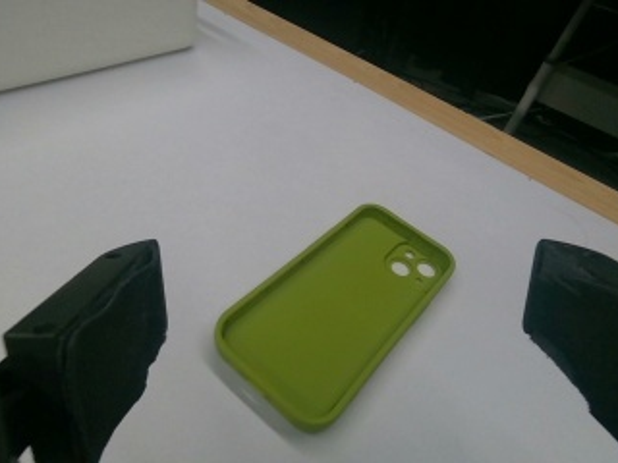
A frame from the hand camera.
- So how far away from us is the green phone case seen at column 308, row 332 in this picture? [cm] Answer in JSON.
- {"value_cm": 22.7}
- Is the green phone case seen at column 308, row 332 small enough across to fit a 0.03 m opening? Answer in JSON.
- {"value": false}
